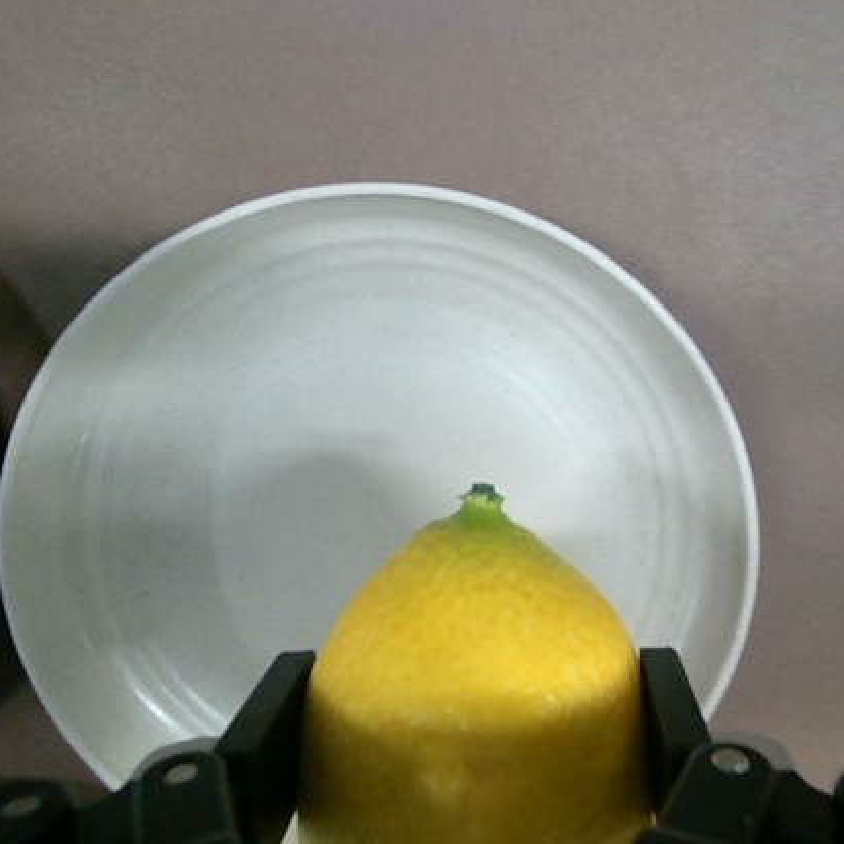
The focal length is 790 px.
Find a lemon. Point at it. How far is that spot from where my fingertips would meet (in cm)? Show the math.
Where the fingertips would meet: pixel (478, 677), depth ≈ 16.4 cm
Lemon: pixel (473, 722), depth ≈ 11.6 cm
Forward = object depth − fingertip depth = 11.6 − 16.4 = -4.8 cm
Right of the fingertips ≈ 0.2 cm
Down from the fingertips ≈ -1.1 cm
Straight-line distance = √(forward² + right² + down²) = √((-4.8)² + 0.2² + (-1.1)²) = 4.9 cm
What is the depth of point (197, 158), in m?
0.213
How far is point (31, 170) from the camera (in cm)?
21.1
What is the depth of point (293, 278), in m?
0.206
